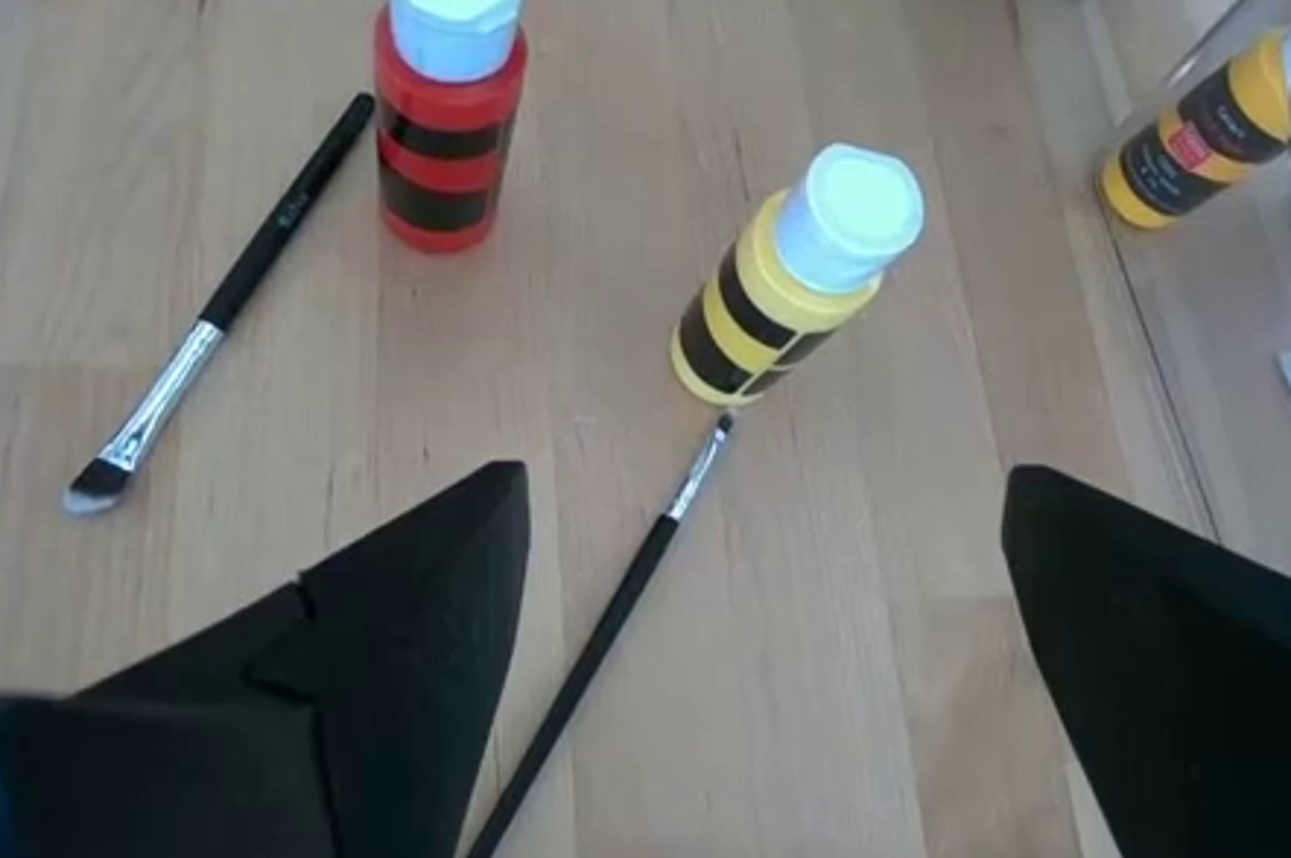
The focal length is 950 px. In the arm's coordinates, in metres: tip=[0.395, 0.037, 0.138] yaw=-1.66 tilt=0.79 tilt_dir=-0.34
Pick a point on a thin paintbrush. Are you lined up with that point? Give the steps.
Thin paintbrush: at (591, 661)
Where the gripper would land if lowered vertically: (585, 634)
Gap right in the image ≈ 0.002 m
Gap up in the image ≈ -0.007 m
Image right, in the arm's axes = (cos(yaw), sin(yaw)) = (cos(-1.66), sin(-1.66)) = (-0.089, -0.996)
Image up, in the arm's axes = (-sin(yaw), cos(yaw)) = (0.996, -0.089)
Move = gap right · image right + gap up · image up = 0.002 · (-0.089, -0.996) + (-0.007) · (0.996, -0.089) = (-0.007, -0.001) m
Goal = tip + move = (0.395, 0.037) + (-0.007, -0.001) = (0.388, 0.036) m
Distance to move = √((-0.007)² + (-0.001)²) = 0.007 m
Lined up (within 0.02 m)? 0.007 < 0.02, so yes
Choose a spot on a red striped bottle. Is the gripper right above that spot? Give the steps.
Red striped bottle: at (451, 89)
Where the gripper would land if lowered vertically: (585, 634)
Gap right in the image ≈ -0.047 m
Gap up in the image ≈ 0.105 m
Image right, in the arm's axes = (cos(yaw), sin(yaw)) = (cos(-1.66), sin(-1.66)) = (-0.089, -0.996)
Image up, in the arm's axes = (-sin(yaw), cos(yaw)) = (0.996, -0.089)
Move = gap right · image right + gap up · image up = -0.047 · (-0.089, -0.996) + 0.105 · (0.996, -0.089) = (0.109, 0.037) m
Goal = tip + move = (0.395, 0.037) + (0.109, 0.037) = (0.504, 0.074) m
Distance to move = √(0.109² + 0.037²) = 0.115 m
Lined up (within 0.02 m)? 0.115 ≥ 0.02, so no
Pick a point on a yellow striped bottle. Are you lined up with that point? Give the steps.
Yellow striped bottle: at (793, 264)
Where the gripper would land if lowered vertically: (585, 634)
Gap right in the image ≈ 0.031 m
Gap up in the image ≈ 0.072 m
Image right, in the arm's axes = (cos(yaw), sin(yaw)) = (cos(-1.66), sin(-1.66)) = (-0.089, -0.996)
Image up, in the arm's axes = (-sin(yaw), cos(yaw)) = (0.996, -0.089)
Move = gap right · image right + gap up · image up = 0.031 · (-0.089, -0.996) + 0.072 · (0.996, -0.089) = (0.069, -0.037) m
Goal = tip + move = (0.395, 0.037) + (0.069, -0.037) = (0.464, 0.000) m
Distance to move = √(0.069² + (-0.037)²) = 0.078 m
Lined up (within 0.02 m)? 0.078 ≥ 0.02, so no
